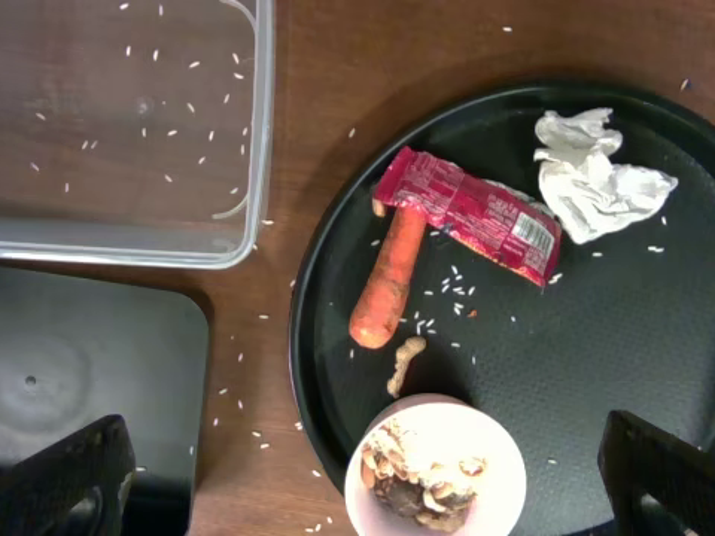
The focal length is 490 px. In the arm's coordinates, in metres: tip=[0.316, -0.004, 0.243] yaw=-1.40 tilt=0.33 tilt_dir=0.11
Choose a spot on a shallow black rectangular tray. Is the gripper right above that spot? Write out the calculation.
Shallow black rectangular tray: pixel (27, 389)
Spot straight below the gripper: (362, 273)
Gap right in the picture ≈ -0.243 m
Gap up in the picture ≈ -0.087 m
Picture right, in the arm's axes = (cos(yaw), sin(yaw)) = (cos(-1.40), sin(-1.40)) = (0.170, -0.985)
Picture up, in the arm's axes = (-sin(yaw), cos(yaw)) = (0.985, 0.170)
Move = gap right × picture right + gap up × picture up = -0.243 × (0.170, -0.985) + (-0.087) × (0.985, 0.170) = (-0.127, 0.225) m
Goal = tip + move = (0.316, -0.004) + (-0.127, 0.225) = (0.189, 0.221) m
Distance to move = √((-0.127)² + 0.225²) = 0.258 m
Lined up (within 0.02 m)? 0.258 ≥ 0.02, so no
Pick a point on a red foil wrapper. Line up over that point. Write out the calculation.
Red foil wrapper: pixel (472, 216)
Spot straight below the gripper: (362, 273)
Gap right in the picture ≈ 0.070 m
Gap up in the picture ≈ 0.041 m
Picture right, in the arm's axes = (cos(yaw), sin(yaw)) = (cos(-1.40), sin(-1.40)) = (0.170, -0.985)
Picture up, in the arm's axes = (-sin(yaw), cos(yaw)) = (0.985, 0.170)
Move = gap right × picture right + gap up × picture up = 0.070 × (0.170, -0.985) + 0.041 × (0.985, 0.170) = (0.052, -0.062) m
Goal = tip + move = (0.316, -0.004) + (0.052, -0.062) = (0.368, -0.066) m
Distance to move = √(0.052² + (-0.062)²) = 0.081 m
Lined up already (within 0.02 m)? 0.081 ≥ 0.02, so no
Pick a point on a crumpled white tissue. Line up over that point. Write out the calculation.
Crumpled white tissue: pixel (593, 170)
Spot straight below the gripper: (362, 273)
Gap right in the picture ≈ 0.148 m
Gap up in the picture ≈ 0.072 m
Picture right, in the arm's axes = (cos(yaw), sin(yaw)) = (cos(-1.40), sin(-1.40)) = (0.170, -0.985)
Picture up, in the arm's axes = (-sin(yaw), cos(yaw)) = (0.985, 0.170)
Move = gap right × picture right + gap up × picture up = 0.148 × (0.170, -0.985) + 0.072 × (0.985, 0.170) = (0.096, -0.134) m
Goal = tip + move = (0.316, -0.004) + (0.096, -0.134) = (0.412, -0.138) m
Distance to move = √(0.096² + (-0.134)²) = 0.165 m
Lined up already (within 0.02 m)? 0.165 ≥ 0.02, so no
